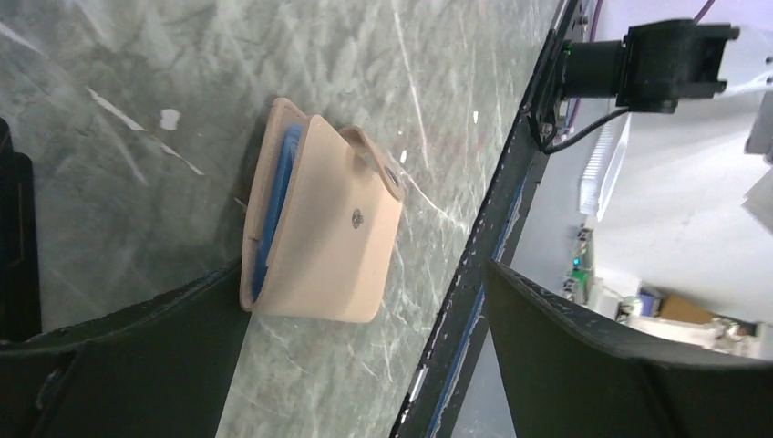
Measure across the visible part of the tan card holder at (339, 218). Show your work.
Actual size: about 7.6 cm
Edge pixels: (301, 316), (341, 130)
Size in pixels = sqrt((341 - 301)^2 + (316 - 130)^2) = 190 px
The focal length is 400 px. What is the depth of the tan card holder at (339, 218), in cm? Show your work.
Depth = focal length * actual size / size in pixels = 400 * 7.6 / 190 = 16.0 cm
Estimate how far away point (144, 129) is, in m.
0.125
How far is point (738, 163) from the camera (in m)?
1.113
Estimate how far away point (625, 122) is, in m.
0.824
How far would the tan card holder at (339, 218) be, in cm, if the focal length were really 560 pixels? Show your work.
Depth = focal length * actual size / size in pixels = 560 * 7.6 / 190 = 22.4 cm
